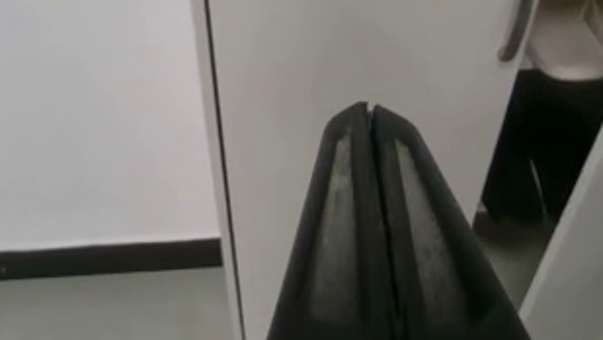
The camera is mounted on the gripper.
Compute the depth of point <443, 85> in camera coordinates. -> approximately 47.0 centimeters
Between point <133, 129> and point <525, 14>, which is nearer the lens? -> point <525, 14>
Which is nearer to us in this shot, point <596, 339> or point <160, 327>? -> point <596, 339>
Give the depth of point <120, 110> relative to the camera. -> approximately 78.5 centimeters
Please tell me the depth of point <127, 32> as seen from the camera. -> approximately 71.0 centimeters
